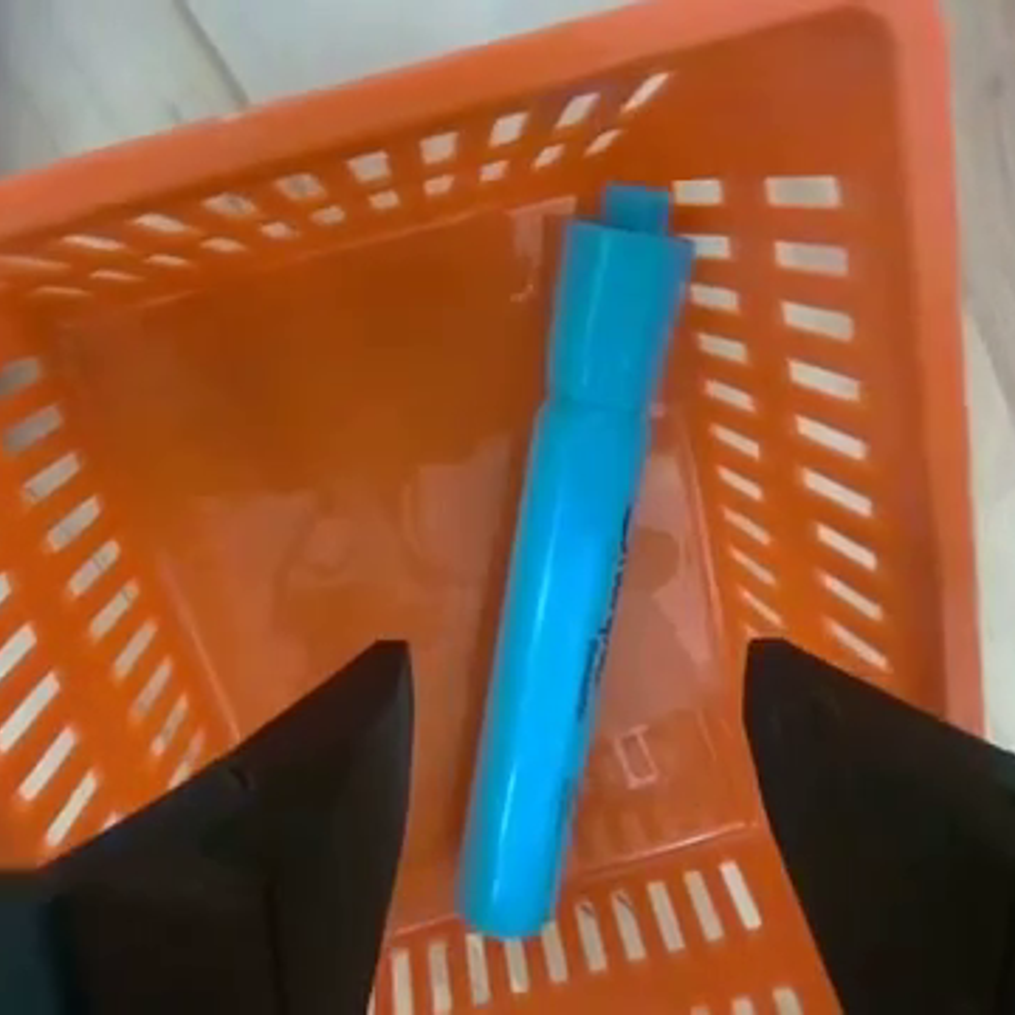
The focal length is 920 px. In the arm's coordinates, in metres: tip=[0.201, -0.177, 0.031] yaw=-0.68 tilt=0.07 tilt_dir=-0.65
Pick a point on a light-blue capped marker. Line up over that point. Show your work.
Light-blue capped marker: at (556, 565)
Going straight down, the gripper lands at: (552, 586)
Gap right in the image ≈ 0.000 m
Gap up in the image ≈ 0.003 m
Image right, in the arm's axes = (cos(yaw), sin(yaw)) = (cos(-0.68), sin(-0.68)) = (0.778, -0.629)
Image up, in the arm's axes = (-sin(yaw), cos(yaw)) = (0.629, 0.778)
Move = gap right * image right + gap up * image up = 0.000 * (0.778, -0.629) + 0.003 * (0.629, 0.778) = (0.002, 0.002) m
New position = tip + move = (0.201, -0.177) + (0.002, 0.002) = (0.203, -0.175) m
Distance to move = sqrt(0.002^2 + 0.002^2) = 0.003 m
Lined up to begin with (within 0.02 m)? 0.003 < 0.02, so yes
